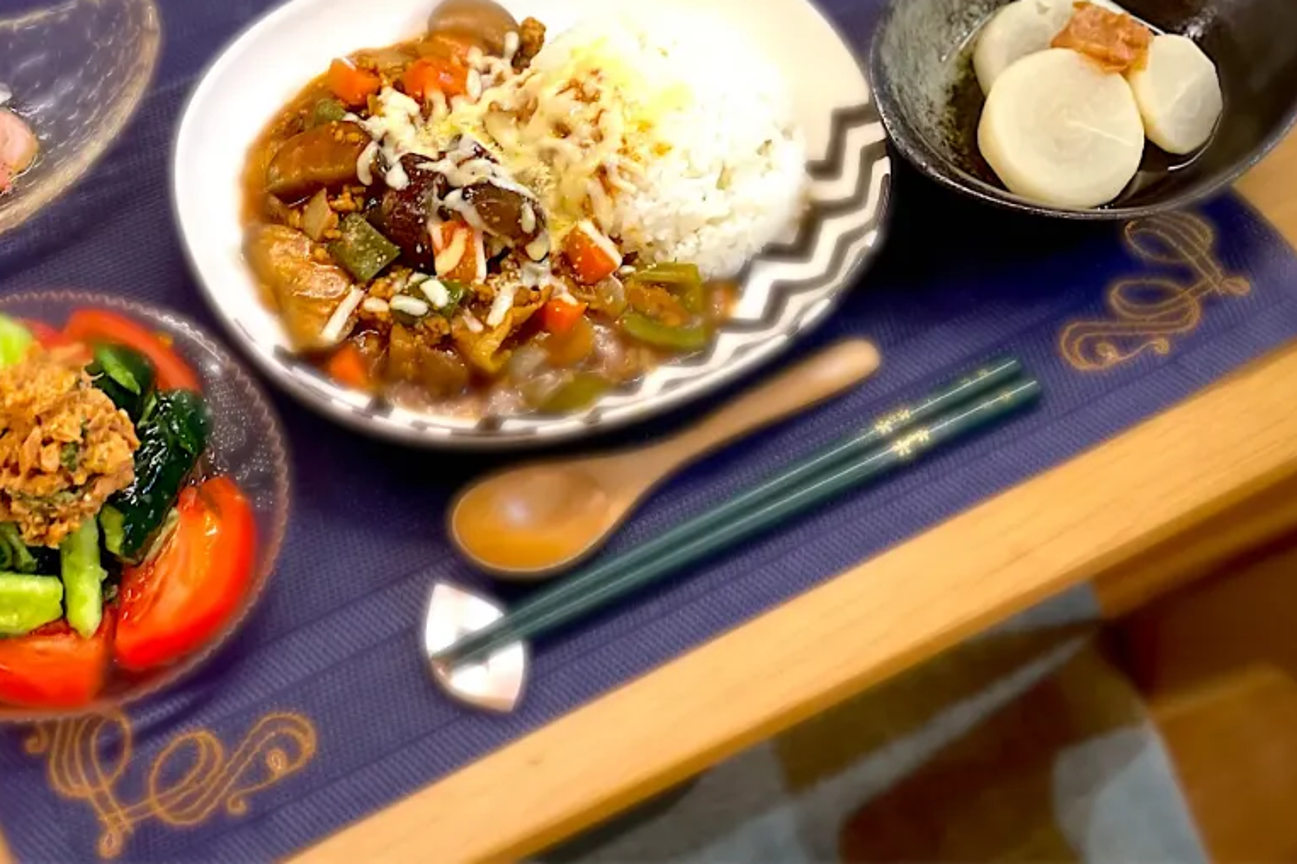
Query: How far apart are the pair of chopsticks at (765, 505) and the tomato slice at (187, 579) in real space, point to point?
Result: 0.183 m.
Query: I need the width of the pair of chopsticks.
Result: 0.015 m.
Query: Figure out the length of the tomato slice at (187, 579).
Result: 0.062 m.
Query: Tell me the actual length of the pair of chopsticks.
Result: 0.211 m.
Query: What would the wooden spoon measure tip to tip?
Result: 0.147 m.
